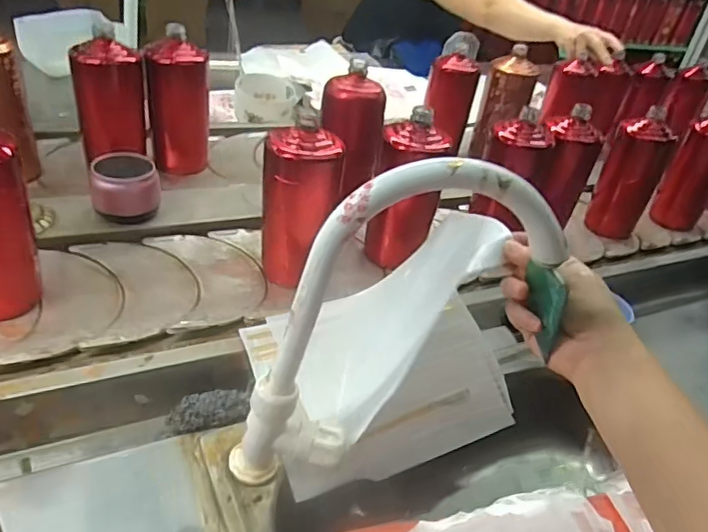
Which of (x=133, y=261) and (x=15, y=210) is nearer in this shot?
(x=15, y=210)

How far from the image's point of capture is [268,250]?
24.51 inches

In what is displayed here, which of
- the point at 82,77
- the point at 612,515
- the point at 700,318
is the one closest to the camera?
the point at 612,515

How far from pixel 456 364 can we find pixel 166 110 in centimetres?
49.4

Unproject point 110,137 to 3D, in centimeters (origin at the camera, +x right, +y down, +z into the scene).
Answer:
(-30.8, -16.3, 72.3)

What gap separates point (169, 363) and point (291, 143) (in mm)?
239

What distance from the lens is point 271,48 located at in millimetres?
1248

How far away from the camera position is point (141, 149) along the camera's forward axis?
754 mm

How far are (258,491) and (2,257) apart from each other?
30.4cm

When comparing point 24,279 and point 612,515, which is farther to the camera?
point 24,279

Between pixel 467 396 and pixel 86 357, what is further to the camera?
pixel 467 396

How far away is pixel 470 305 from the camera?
0.641 metres

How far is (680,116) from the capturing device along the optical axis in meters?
1.068

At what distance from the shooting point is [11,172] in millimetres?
483

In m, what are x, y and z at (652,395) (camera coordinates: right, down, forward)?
(0.196, 0.085, 0.361)

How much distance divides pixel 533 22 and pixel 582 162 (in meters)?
0.502

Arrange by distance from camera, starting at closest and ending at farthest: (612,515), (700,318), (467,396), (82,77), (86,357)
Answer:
(612,515)
(86,357)
(467,396)
(82,77)
(700,318)

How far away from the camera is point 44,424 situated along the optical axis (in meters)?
0.488

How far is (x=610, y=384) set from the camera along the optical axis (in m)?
0.386

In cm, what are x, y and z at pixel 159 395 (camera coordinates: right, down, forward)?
(-18.1, 12.1, 53.0)

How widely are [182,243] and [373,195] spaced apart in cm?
38.8

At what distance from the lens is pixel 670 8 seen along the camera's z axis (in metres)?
1.741

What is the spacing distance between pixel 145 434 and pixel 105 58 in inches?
17.06
